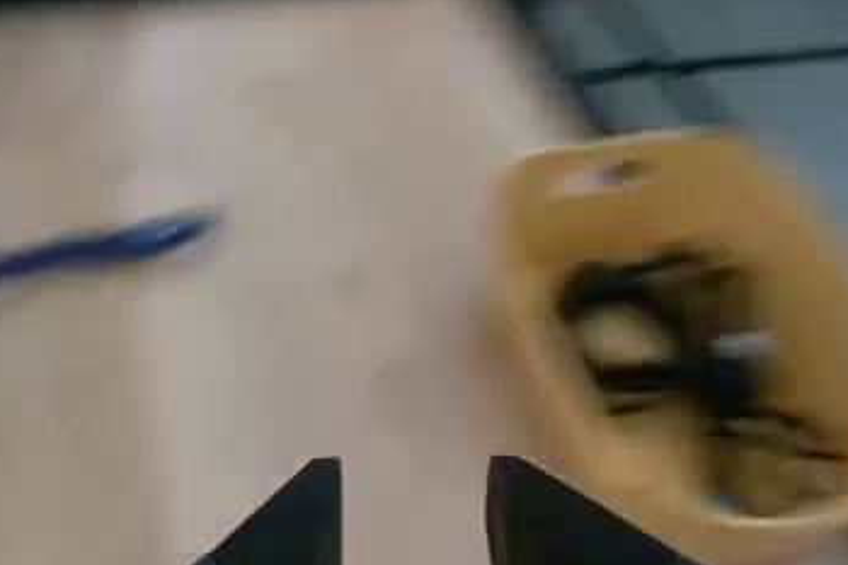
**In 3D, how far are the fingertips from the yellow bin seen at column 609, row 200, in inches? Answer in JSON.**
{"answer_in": 13.0}

